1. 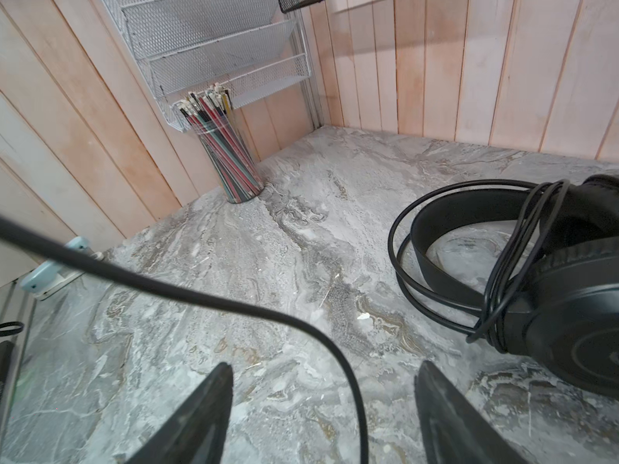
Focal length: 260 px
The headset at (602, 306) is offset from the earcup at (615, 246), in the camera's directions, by 17 millimetres to the left, 29 millimetres down and 9 millimetres back.
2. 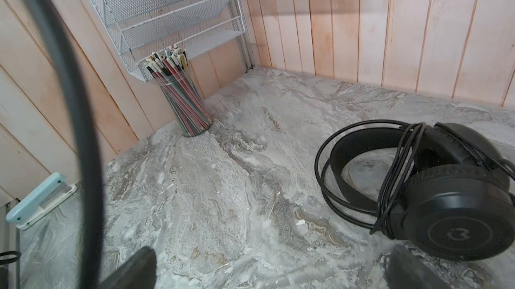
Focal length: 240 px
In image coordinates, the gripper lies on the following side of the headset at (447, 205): left.
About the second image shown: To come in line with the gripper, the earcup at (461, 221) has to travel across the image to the left.
